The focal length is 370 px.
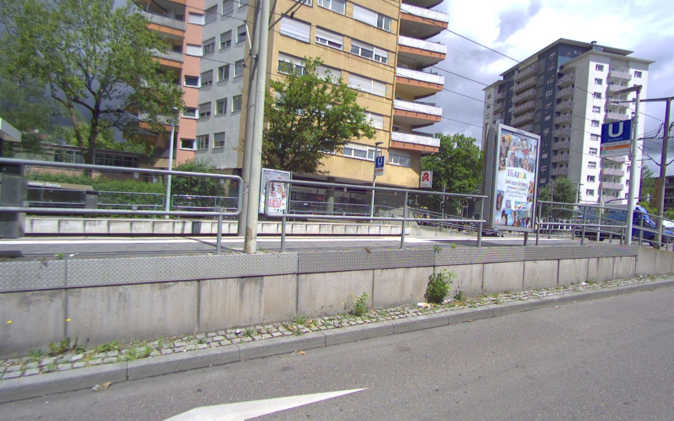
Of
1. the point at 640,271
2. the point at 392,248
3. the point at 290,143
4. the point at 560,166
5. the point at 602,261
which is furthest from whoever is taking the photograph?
the point at 560,166

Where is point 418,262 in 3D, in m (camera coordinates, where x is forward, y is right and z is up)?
(5.75, 1.28, -0.78)

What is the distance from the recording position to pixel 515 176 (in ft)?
23.4

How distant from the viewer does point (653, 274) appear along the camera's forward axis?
9534 mm

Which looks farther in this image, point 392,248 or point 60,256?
point 392,248

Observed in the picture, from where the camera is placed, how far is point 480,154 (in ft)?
22.5

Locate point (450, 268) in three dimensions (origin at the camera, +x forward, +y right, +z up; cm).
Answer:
(600, 186, -92)

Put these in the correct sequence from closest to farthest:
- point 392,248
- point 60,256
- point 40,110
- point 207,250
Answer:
point 60,256
point 207,250
point 392,248
point 40,110

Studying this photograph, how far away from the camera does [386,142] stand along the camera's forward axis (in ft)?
108

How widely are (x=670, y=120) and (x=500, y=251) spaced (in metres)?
26.0

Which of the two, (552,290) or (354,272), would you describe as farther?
(552,290)

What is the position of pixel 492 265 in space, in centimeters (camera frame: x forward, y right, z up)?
(670, 285, -97)

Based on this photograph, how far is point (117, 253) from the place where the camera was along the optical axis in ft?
12.9

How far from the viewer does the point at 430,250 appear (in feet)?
19.2

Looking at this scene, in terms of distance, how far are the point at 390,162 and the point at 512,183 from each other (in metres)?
26.4

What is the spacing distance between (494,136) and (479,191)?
1.00 meters

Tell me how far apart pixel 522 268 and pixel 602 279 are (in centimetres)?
291

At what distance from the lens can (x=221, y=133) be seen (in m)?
31.4

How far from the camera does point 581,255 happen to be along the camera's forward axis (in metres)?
8.28

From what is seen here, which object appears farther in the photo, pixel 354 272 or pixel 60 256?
pixel 354 272

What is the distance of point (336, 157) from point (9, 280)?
91.5 ft

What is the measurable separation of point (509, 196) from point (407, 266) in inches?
113

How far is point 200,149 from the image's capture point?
108 feet
